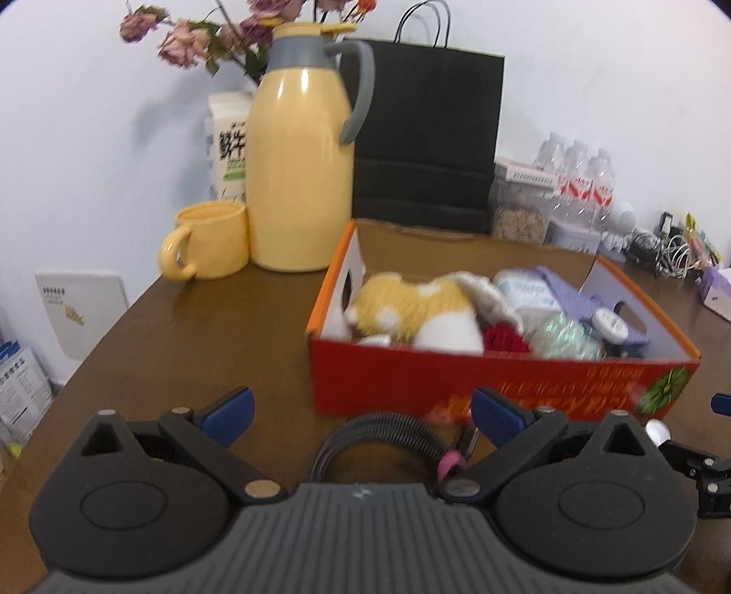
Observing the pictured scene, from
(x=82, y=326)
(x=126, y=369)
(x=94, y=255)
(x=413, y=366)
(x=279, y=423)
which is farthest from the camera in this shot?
(x=82, y=326)

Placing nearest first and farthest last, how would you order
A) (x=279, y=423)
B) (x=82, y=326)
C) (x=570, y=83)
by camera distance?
(x=279, y=423), (x=570, y=83), (x=82, y=326)

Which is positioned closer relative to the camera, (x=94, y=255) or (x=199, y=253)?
(x=199, y=253)

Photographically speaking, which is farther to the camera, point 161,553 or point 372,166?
point 372,166

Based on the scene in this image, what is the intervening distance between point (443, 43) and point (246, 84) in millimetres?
373

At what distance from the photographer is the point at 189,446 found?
7.1 centimetres

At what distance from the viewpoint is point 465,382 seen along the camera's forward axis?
197 mm

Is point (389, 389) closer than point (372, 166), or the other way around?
point (389, 389)

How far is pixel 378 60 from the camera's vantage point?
42.0cm

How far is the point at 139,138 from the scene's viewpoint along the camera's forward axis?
55.1 cm

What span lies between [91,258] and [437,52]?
926mm

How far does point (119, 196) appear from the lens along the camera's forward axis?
2.012 feet

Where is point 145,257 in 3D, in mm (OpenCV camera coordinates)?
(-523, -116, 691)

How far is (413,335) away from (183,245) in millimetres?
295

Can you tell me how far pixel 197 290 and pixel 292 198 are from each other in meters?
0.157

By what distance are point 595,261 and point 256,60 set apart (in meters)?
0.565

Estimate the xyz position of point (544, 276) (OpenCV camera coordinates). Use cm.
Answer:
(20.5, -3.3, 34.7)

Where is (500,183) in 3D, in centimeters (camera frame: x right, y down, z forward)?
(21.8, -19.4, 48.7)

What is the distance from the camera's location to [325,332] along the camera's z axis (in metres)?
0.213

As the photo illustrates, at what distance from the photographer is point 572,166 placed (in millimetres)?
550

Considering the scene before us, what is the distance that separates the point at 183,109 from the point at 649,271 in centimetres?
106.0

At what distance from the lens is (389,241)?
39.2cm

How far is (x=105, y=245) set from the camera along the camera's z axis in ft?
2.210
